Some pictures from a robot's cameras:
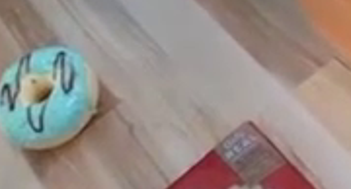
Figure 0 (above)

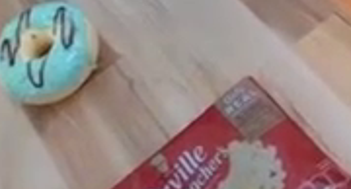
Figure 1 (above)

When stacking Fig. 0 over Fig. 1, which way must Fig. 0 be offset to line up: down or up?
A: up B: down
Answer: A
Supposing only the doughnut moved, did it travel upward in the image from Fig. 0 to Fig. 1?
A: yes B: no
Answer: A
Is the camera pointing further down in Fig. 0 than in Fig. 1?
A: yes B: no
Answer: B
